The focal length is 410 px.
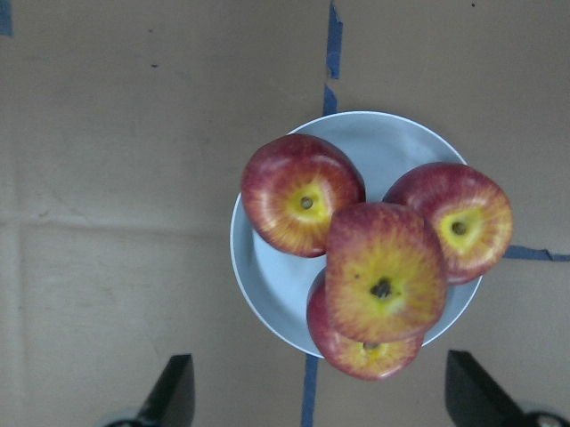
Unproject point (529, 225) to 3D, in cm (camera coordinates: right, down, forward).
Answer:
(18.1, 0.8, 30.6)

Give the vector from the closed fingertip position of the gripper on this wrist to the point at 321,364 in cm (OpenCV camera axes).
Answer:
(1.6, 5.9, 16.4)

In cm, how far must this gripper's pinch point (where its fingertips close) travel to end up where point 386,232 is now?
6.9

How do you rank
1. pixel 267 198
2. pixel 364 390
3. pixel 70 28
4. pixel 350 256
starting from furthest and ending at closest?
1. pixel 364 390
2. pixel 70 28
3. pixel 267 198
4. pixel 350 256

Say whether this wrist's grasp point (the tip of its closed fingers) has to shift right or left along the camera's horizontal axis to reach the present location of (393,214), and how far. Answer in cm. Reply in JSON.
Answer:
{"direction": "right", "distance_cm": 3.9}

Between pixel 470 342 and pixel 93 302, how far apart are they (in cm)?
29.6

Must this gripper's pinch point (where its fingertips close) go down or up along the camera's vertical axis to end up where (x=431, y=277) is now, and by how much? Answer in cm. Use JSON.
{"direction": "up", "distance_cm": 2.9}

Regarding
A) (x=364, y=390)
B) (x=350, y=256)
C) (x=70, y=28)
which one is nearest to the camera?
(x=350, y=256)

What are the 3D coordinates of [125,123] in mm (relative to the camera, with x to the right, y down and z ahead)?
(-116, -66, 299)

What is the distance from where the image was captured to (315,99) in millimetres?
294

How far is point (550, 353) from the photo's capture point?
12.79 inches

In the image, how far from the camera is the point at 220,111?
0.296 metres

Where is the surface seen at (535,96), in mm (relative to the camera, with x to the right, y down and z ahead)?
(177, -84, 291)

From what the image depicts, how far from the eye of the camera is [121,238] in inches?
12.25

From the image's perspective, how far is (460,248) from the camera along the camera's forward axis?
0.777 ft

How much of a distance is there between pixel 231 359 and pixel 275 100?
0.659 ft

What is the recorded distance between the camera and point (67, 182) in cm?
30.6

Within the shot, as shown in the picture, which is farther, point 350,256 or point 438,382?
point 438,382

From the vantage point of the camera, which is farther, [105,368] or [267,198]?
[105,368]

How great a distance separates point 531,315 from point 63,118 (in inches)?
15.03

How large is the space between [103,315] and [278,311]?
0.137 m

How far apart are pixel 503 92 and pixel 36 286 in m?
0.376

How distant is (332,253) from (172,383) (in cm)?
10.2

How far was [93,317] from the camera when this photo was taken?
0.321 metres

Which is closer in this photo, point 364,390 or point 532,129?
point 532,129

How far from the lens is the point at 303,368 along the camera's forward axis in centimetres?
32.4

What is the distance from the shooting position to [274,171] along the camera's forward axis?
23.4 cm
